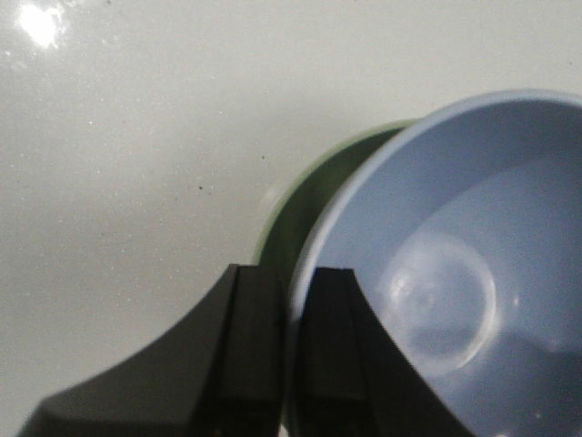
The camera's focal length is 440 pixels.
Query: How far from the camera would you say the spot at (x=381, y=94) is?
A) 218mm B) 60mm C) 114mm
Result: A
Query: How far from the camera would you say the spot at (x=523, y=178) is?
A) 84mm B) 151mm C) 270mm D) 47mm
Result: B
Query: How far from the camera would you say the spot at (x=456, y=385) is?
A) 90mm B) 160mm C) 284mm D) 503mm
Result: B
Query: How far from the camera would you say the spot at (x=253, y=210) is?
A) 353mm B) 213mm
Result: B
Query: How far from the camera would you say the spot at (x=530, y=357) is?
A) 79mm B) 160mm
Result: B
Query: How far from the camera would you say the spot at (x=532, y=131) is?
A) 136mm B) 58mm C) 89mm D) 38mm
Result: A
